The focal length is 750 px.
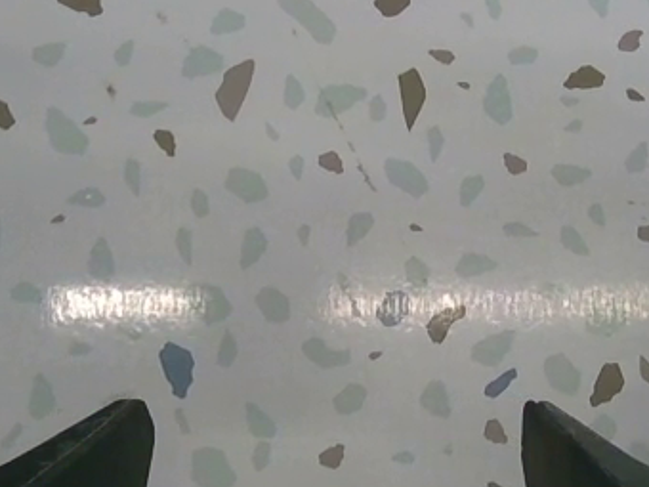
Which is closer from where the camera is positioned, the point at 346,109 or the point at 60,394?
the point at 60,394

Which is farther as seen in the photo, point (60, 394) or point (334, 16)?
point (334, 16)

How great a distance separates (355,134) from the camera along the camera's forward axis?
1.033ft

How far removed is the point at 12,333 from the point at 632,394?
9.87 inches

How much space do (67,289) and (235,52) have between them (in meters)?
0.12

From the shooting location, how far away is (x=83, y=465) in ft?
0.37

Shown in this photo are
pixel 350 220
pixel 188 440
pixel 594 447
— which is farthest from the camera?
pixel 350 220

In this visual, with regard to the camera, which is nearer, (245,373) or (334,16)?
(245,373)

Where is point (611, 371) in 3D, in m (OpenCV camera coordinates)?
(0.121, 0.054, 0.302)

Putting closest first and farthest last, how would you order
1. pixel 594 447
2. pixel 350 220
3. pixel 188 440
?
pixel 594 447, pixel 188 440, pixel 350 220

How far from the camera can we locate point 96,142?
0.31 meters

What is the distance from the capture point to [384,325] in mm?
300

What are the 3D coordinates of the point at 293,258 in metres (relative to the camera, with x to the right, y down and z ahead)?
(-0.012, 0.007, 0.303)

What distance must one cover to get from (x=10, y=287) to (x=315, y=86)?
0.478ft

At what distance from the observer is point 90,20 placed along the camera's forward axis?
0.32m

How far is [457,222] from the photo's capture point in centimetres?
31.0

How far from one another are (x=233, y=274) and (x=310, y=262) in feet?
0.10

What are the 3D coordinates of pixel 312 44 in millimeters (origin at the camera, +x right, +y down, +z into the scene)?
(-5, -83, 321)

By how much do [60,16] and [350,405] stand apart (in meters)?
0.20

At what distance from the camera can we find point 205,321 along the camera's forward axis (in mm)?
297

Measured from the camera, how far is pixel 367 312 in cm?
30.1

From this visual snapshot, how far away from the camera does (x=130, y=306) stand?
29.6 cm

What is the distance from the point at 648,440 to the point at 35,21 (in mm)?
306
